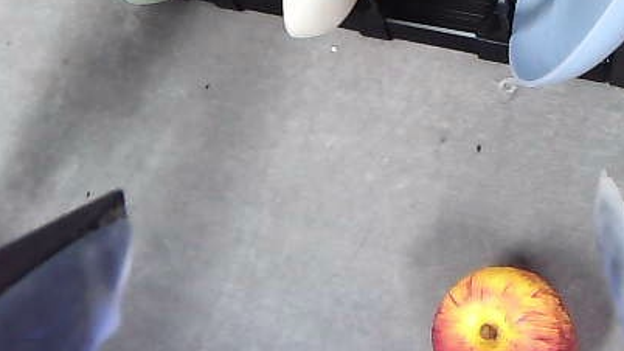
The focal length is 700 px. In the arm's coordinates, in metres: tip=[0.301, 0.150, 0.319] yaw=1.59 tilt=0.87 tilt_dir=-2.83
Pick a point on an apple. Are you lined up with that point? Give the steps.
Apple: pixel (505, 339)
Where the gripper would land, going straight down: (523, 338)
Gap right in the picture ≈ -0.009 m
Gap up in the picture ≈ 0.000 m
Picture right, in the arm's axes = (cos(yaw), sin(yaw)) = (cos(1.59), sin(1.59)) = (-0.019, 1.000)
Picture up, in the arm's axes = (-sin(yaw), cos(yaw)) = (-1.000, -0.019)
Move = gap right × picture right + gap up × picture up = -0.009 × (-0.019, 1.000) + 0.000 × (-1.000, -0.019) = (0.000, -0.009) m
Goal = tip + move = (0.301, 0.150) + (0.000, -0.009) = (0.301, 0.141) m
Length of the move = √(0.000² + (-0.009)²) = 0.009 m
Lined up (within 0.02 m)? 0.009 < 0.02, so yes
